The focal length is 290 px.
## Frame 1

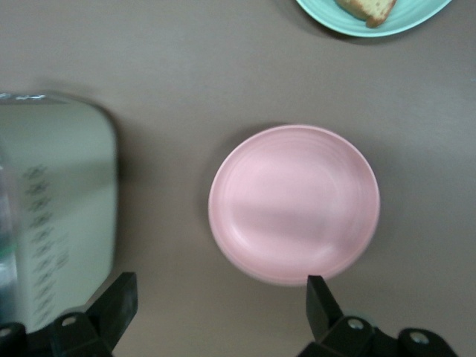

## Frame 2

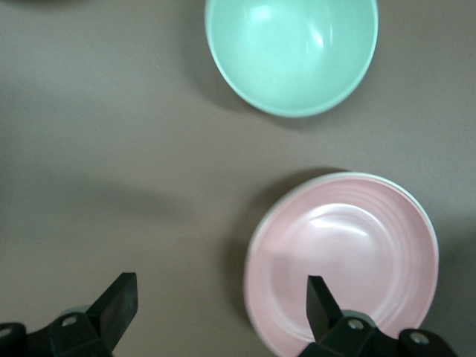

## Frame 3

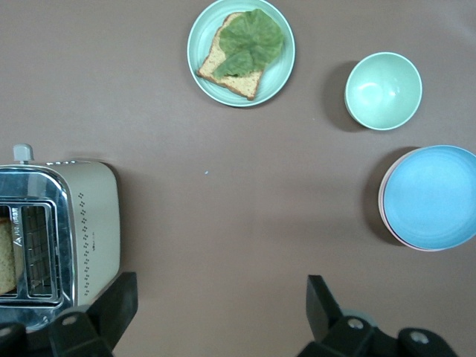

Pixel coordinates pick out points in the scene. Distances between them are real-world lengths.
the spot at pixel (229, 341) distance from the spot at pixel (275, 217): 28.8cm
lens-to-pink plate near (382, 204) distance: 54.9cm
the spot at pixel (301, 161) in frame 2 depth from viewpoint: 28.9cm
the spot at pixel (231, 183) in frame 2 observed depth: 28.6cm
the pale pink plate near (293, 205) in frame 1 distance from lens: 36.0cm
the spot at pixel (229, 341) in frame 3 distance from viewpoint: 61.7cm
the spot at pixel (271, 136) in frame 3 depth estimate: 57.0cm
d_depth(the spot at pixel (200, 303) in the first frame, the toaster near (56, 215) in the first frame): 16.6cm
